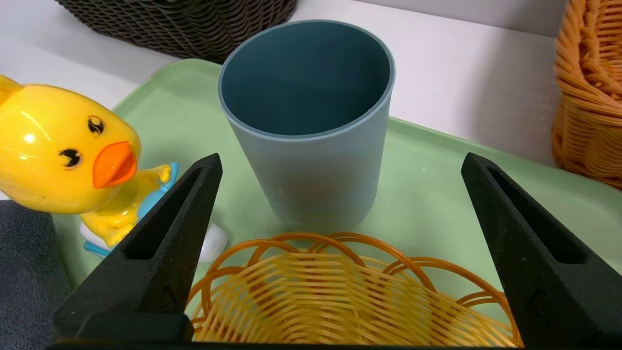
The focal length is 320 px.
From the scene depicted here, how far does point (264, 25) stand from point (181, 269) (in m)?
0.28

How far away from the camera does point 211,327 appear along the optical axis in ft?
0.45

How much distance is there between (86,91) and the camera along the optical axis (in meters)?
0.31

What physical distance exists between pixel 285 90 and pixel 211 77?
0.532ft

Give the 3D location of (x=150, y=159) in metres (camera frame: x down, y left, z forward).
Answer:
(-0.014, 0.130, 0.251)

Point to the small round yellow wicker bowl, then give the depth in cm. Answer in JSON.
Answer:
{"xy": [340, 296], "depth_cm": 15.1}

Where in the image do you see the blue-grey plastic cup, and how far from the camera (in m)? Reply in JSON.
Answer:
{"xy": [309, 121], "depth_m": 0.187}

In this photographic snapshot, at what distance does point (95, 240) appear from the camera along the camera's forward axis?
0.583ft

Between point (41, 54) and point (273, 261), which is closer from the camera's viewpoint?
point (273, 261)

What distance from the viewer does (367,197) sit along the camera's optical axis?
0.565 feet

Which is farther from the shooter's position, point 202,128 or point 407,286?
point 202,128

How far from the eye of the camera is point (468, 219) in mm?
195

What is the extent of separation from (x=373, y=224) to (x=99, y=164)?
148mm

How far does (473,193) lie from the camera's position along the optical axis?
10.9cm

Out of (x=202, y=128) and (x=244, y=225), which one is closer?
(x=244, y=225)

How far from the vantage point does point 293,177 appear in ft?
0.42

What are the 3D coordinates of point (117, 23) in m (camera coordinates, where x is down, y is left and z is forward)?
(-0.156, 0.198, 0.316)

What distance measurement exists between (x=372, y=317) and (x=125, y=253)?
0.385 ft

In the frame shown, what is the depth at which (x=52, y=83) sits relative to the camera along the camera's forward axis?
327mm
